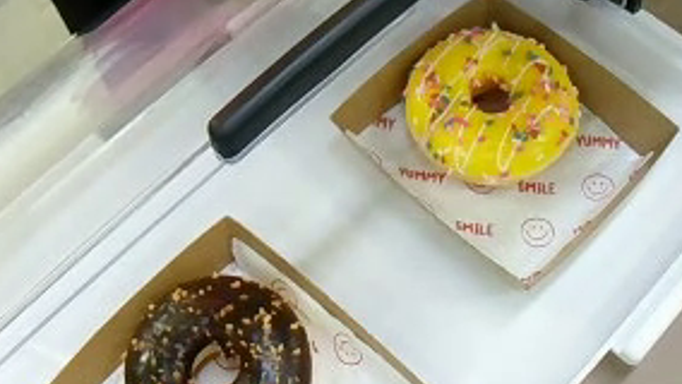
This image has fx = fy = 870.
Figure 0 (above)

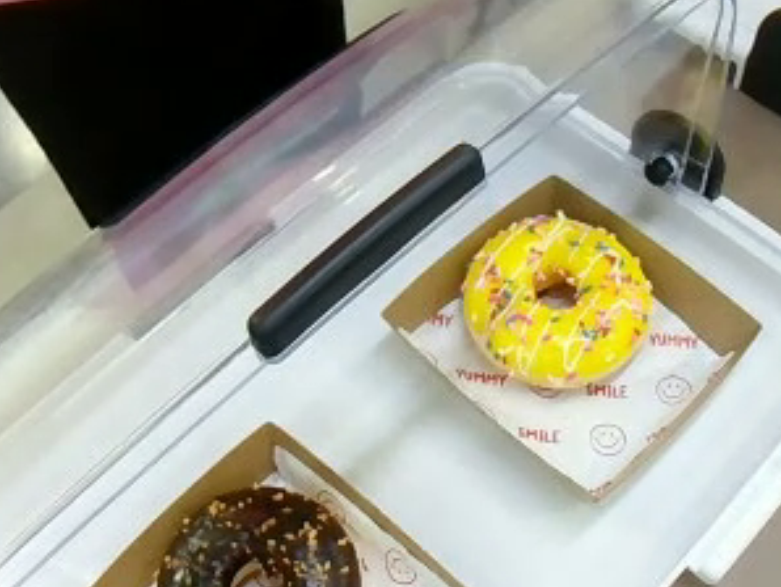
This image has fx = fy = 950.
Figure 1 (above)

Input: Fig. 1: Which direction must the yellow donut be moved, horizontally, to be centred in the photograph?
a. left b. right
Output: a
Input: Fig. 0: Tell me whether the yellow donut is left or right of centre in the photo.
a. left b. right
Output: b
